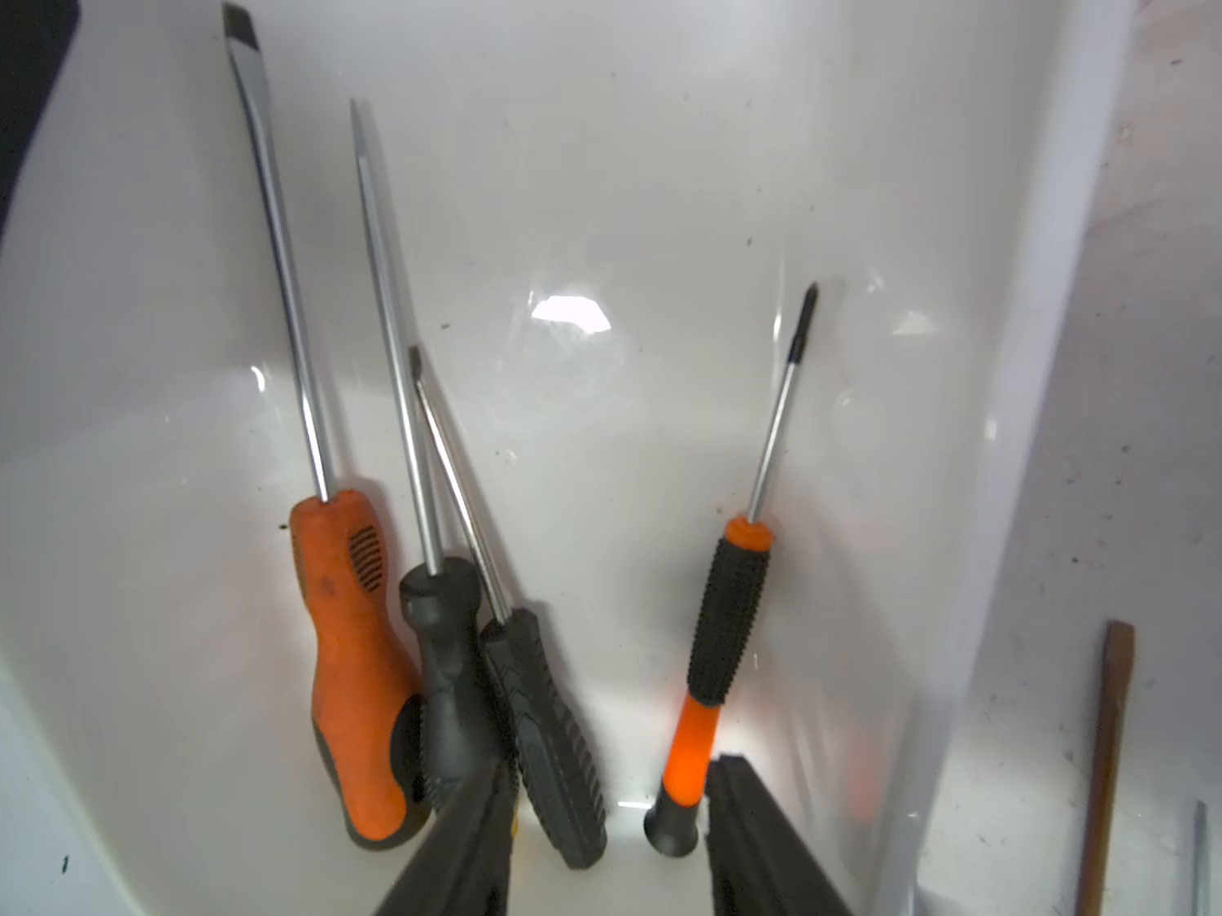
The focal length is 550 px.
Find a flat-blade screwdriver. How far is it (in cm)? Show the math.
Position in the image: (740, 561)
Edge pixels: (664, 854), (812, 284)
Span in the image = √((812 − 664)² + (854 − 284)²) = 589 px
Actual span ≈ 14.6 cm
Depth = focal length × actual span ÷ span in the image = 550 × 14.6 ÷ 589 = 13.6 cm
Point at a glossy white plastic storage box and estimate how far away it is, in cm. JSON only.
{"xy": [642, 164], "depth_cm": 11.6}
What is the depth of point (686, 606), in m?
0.15
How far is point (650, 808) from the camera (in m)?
0.16
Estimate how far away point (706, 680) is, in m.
0.14
